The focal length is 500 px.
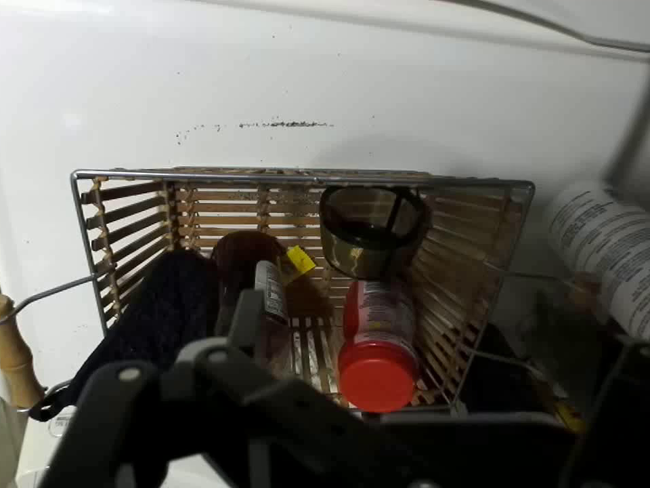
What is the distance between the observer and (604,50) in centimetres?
43.9

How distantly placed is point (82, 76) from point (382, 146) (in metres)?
0.253

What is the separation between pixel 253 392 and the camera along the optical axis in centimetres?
9.7

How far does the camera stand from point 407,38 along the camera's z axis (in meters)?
0.405

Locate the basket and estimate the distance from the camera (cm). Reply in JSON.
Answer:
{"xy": [209, 206], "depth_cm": 44.5}

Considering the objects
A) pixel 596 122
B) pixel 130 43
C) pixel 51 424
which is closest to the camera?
pixel 130 43

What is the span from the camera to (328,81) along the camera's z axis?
41.2 centimetres

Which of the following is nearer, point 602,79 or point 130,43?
point 130,43

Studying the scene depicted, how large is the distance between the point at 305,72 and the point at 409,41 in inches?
3.48

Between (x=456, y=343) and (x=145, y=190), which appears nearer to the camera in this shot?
(x=145, y=190)

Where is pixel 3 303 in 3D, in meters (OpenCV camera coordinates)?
(-0.206, 0.038, 0.311)

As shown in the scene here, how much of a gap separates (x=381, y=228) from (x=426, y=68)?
0.140 meters

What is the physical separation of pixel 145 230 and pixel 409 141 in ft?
0.809

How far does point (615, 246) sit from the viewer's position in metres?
0.428

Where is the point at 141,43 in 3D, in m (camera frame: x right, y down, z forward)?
(-0.141, -0.154, 0.378)

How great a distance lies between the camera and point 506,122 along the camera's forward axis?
45.7 cm

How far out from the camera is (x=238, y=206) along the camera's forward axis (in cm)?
45.0

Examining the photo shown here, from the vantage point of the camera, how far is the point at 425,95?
43.1cm
